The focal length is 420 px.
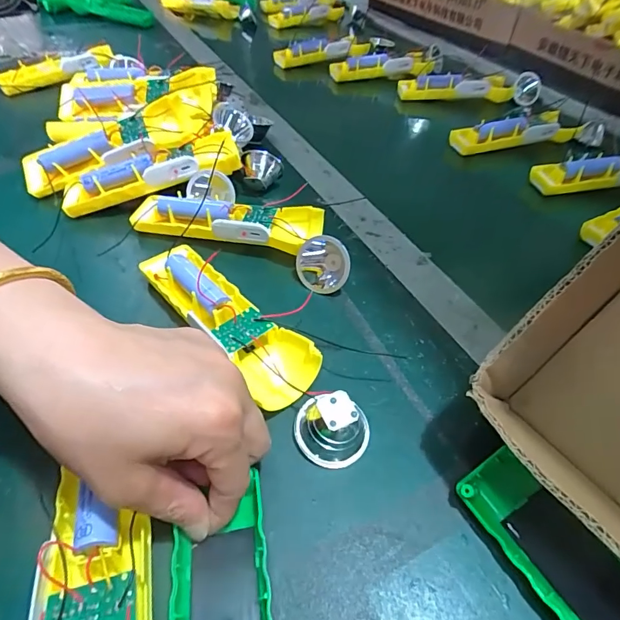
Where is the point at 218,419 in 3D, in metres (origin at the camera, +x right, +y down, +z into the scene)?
(-0.037, 0.044, 0.170)

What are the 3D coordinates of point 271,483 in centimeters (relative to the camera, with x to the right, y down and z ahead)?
(-2.1, 9.7, 23.5)

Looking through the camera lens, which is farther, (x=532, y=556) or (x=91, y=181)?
(x=91, y=181)

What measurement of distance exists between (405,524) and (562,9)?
86.4cm

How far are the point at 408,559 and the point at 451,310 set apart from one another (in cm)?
18.3

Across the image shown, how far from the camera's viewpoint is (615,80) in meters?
0.65

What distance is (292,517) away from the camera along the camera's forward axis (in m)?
0.23

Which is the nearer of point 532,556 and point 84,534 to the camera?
point 84,534

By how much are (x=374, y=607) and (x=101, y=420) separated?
0.504ft

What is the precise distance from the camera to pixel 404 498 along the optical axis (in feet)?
0.77

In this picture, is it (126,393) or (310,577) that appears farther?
(310,577)

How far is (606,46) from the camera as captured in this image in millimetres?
658

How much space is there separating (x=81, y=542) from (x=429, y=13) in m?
1.06

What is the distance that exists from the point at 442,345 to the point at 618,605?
16.6cm

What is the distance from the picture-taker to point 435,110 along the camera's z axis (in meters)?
0.67

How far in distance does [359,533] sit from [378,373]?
0.10 m

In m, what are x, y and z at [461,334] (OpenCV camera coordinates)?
(0.113, 0.018, 0.315)

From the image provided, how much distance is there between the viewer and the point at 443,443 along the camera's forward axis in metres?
0.26

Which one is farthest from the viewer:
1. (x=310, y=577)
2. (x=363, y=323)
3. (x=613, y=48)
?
(x=613, y=48)

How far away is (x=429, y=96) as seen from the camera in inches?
25.17

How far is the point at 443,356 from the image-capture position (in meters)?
0.30

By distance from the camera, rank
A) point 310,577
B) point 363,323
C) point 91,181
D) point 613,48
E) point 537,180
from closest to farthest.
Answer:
point 310,577
point 363,323
point 91,181
point 537,180
point 613,48

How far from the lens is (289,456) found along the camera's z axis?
0.801 ft
